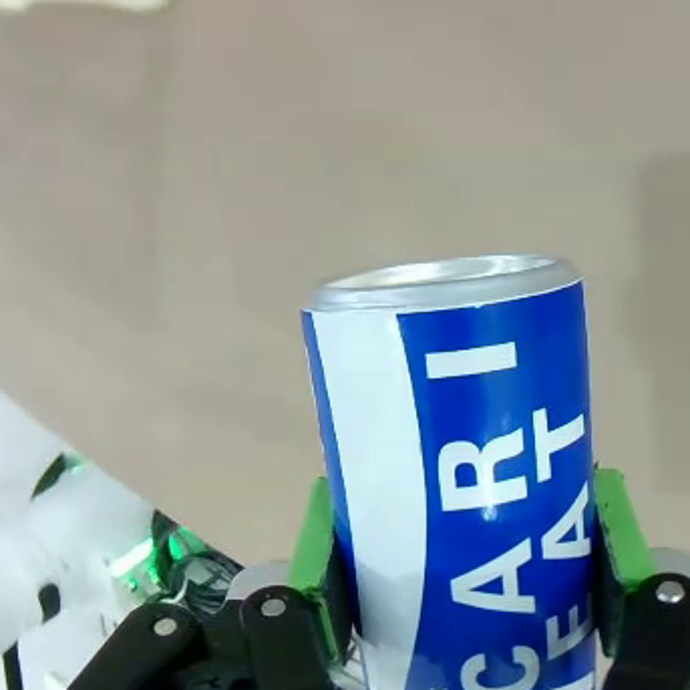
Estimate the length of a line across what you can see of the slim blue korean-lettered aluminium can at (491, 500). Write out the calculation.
True size ≈ 4.1 cm
Edge pixels: (335, 508), (591, 495)
Size in the image = √((591 - 335)² + (508 - 495)²) = 256 px
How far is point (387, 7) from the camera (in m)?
0.304
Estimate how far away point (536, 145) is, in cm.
28.9
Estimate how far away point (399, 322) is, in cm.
10.0
